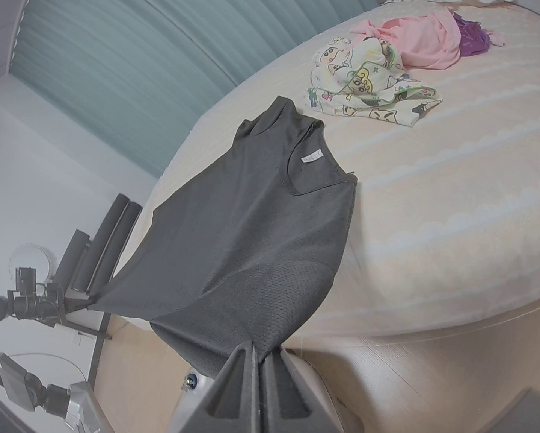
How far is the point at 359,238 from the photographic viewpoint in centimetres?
18.2

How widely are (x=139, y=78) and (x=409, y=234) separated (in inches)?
89.67

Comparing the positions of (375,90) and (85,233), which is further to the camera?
(85,233)

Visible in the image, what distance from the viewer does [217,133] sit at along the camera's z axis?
741mm

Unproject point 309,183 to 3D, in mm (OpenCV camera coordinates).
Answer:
(49, -42, 245)

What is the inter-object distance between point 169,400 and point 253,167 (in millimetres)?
1153

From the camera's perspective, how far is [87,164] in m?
1.68

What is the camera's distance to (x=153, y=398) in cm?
68.8

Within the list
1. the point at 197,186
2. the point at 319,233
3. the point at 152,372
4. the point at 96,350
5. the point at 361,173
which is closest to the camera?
the point at 319,233

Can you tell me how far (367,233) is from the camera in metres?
0.18

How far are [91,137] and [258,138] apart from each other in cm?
263.4

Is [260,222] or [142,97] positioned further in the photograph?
[142,97]

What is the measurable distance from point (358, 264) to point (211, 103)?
1.97m

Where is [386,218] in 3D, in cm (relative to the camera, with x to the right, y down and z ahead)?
(11.3, 0.0, 17.6)

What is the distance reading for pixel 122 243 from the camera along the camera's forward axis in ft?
5.77

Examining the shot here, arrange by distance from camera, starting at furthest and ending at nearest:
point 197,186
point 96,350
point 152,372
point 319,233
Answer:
point 96,350
point 152,372
point 197,186
point 319,233

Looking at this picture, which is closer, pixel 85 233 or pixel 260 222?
pixel 260 222

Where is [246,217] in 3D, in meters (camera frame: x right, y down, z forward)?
(-0.030, 0.001, 0.258)

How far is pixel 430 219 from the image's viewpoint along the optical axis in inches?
5.88

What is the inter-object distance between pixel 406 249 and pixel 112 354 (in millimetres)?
2249

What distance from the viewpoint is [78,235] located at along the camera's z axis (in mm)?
1452

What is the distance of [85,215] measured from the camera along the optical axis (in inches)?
63.23

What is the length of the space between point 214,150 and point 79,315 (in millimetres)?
2287
